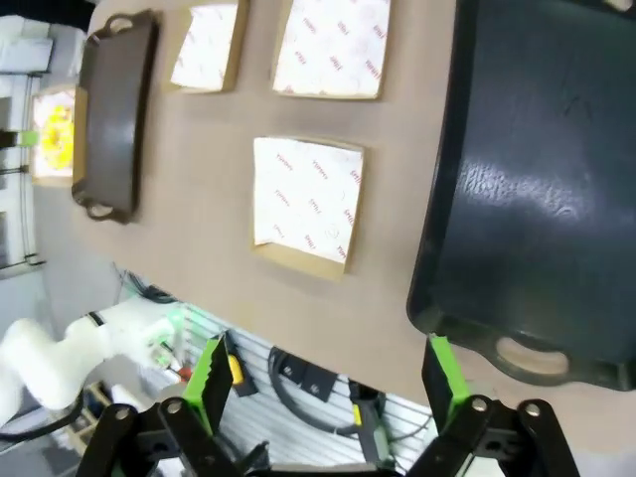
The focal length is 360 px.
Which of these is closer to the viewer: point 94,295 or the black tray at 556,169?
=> black tray at 556,169
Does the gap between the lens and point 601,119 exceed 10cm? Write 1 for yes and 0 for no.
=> 1
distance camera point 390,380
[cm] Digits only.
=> 40.6
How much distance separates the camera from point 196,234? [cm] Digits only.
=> 51.3
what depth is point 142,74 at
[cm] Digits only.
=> 50.4
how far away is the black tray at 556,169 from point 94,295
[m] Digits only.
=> 2.881
